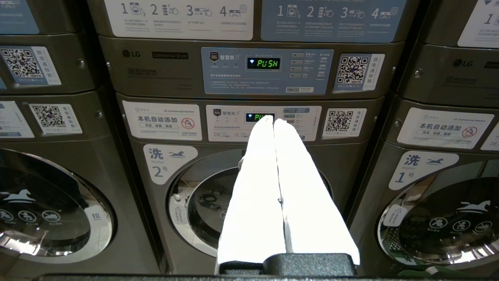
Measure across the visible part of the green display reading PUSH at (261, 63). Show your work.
Physical size ≈ 7.1 cm
Opposite edges: (247, 63), (280, 63)
Size in pixels = 280 - 247 = 33 px
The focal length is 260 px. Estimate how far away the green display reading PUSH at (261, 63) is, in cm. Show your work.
Distance from the camera = focal length · physical size / size in pixels = 260 · 7.1 / 33 = 55.9 cm
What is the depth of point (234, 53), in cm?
53.6
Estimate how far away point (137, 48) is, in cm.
53.4
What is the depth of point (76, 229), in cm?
89.8
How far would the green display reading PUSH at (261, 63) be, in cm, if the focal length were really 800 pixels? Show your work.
Distance from the camera = focal length · physical size / size in pixels = 800 · 7.1 / 33 = 172.1 cm
